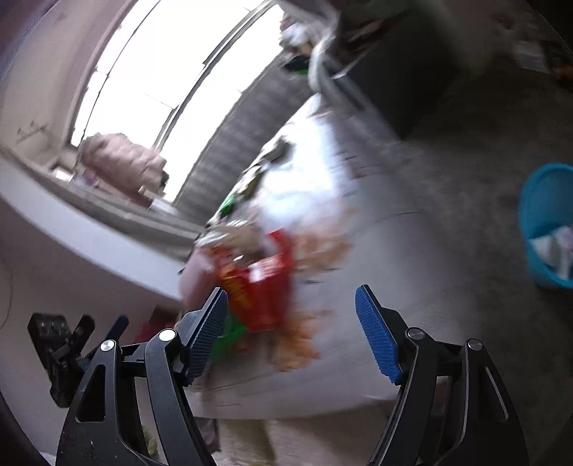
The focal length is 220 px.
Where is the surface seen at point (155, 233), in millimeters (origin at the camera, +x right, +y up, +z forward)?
(-926, 17, 1290)

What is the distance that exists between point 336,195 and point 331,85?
2.363ft

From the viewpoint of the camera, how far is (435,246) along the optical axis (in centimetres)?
16.4

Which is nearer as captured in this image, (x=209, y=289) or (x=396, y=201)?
(x=396, y=201)

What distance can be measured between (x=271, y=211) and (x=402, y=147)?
742mm

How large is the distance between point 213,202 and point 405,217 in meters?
2.39

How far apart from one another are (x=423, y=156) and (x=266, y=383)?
877mm

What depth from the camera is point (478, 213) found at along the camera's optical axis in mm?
472

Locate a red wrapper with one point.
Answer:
[265,290]

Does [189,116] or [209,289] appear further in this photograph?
[189,116]

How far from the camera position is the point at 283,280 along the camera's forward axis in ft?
0.88

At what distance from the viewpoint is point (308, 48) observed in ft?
3.11

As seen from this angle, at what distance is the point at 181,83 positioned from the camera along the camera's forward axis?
1556 millimetres

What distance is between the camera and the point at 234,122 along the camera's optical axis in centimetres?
183.9

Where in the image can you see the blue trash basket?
(544, 222)

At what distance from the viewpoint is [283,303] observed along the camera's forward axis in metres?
0.26

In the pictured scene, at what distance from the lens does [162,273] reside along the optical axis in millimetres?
1207

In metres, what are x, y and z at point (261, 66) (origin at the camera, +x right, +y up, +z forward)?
(-0.272, 1.512, 1.522)

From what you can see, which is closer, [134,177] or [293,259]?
[293,259]
